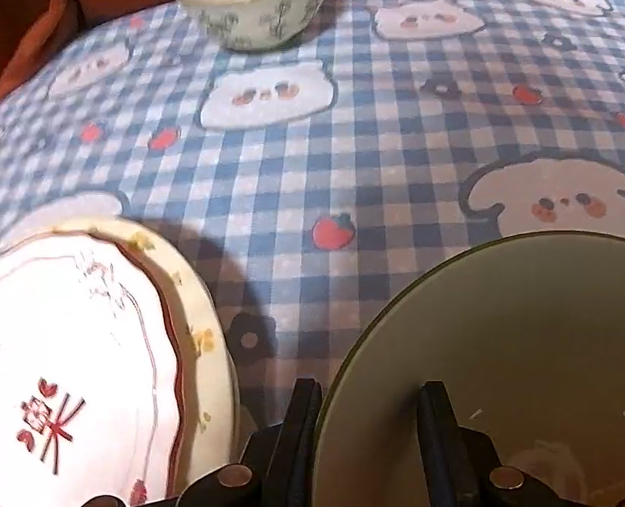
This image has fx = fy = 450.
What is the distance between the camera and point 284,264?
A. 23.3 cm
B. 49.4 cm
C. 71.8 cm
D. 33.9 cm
A. 23.3 cm
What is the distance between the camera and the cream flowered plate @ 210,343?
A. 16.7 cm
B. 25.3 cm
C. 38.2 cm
A. 16.7 cm
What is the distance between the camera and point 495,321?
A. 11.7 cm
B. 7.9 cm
A. 11.7 cm
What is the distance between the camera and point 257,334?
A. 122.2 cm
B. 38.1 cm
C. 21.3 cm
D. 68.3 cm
C. 21.3 cm
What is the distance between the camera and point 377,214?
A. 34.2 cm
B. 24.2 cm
B. 24.2 cm
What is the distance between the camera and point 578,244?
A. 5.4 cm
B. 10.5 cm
B. 10.5 cm
